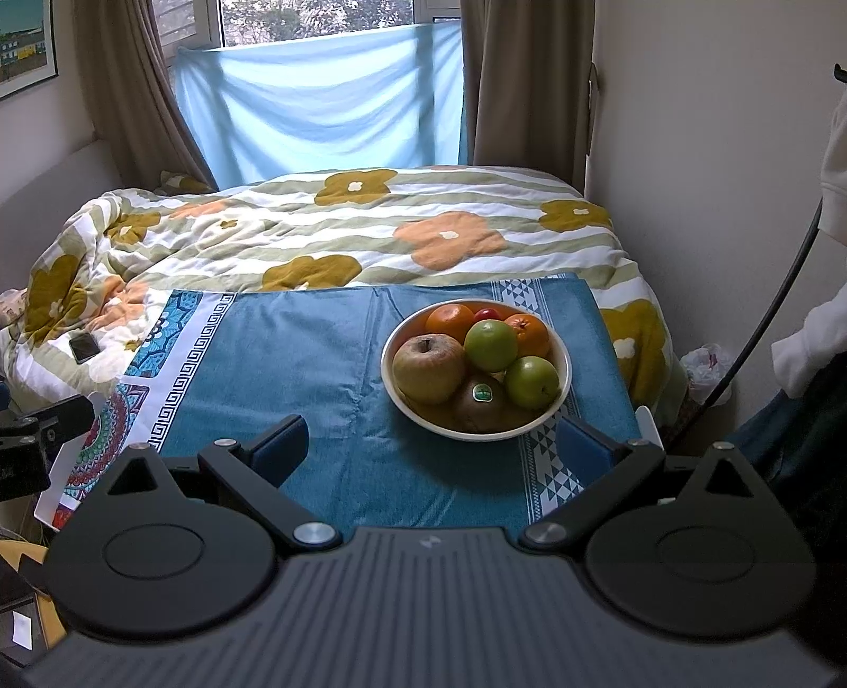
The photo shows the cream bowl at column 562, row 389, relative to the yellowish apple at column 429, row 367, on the right.
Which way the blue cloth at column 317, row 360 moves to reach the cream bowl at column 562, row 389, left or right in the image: right.
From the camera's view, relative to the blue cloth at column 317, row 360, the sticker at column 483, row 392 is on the right.
